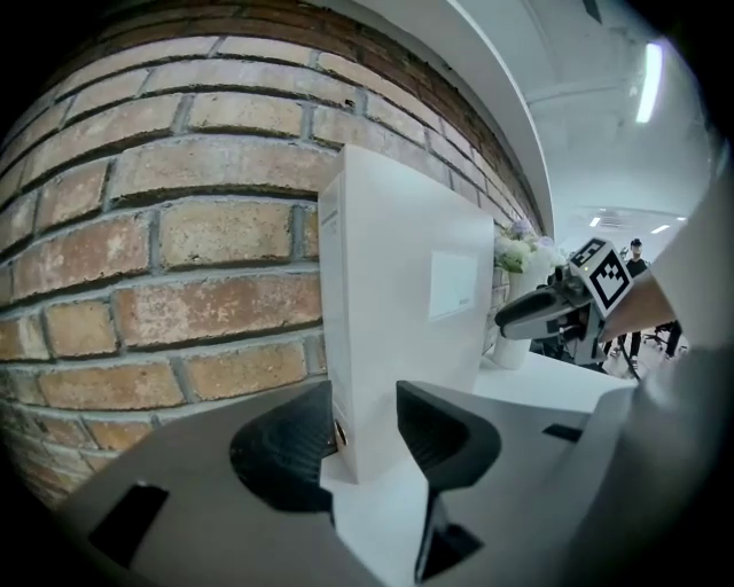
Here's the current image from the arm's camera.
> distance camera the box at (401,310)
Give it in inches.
5.1 inches
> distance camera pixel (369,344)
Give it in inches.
4.7 inches
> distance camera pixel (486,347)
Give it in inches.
17.1 inches
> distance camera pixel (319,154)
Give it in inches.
5.5 inches
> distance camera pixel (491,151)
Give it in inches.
15.0 inches
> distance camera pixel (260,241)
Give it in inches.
5.0 inches
